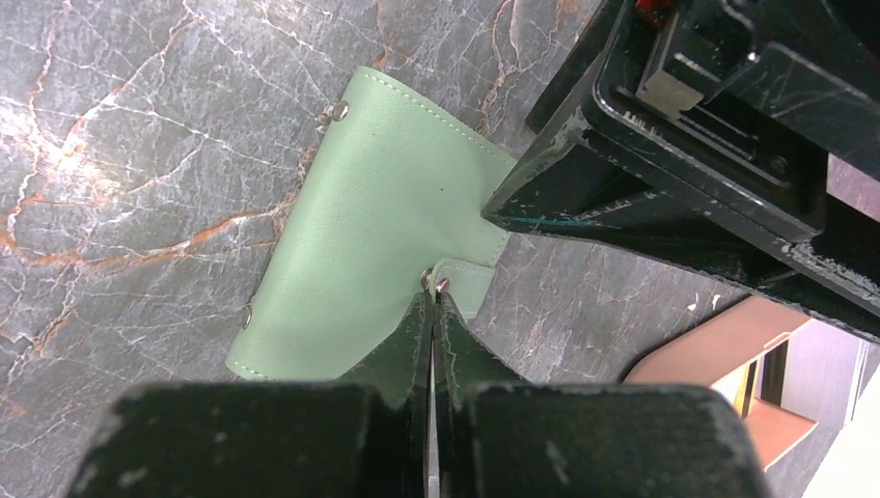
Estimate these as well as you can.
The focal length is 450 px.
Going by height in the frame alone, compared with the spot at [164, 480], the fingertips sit higher.
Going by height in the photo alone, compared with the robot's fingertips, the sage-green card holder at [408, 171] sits higher.
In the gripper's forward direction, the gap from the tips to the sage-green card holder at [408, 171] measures 0.038m.
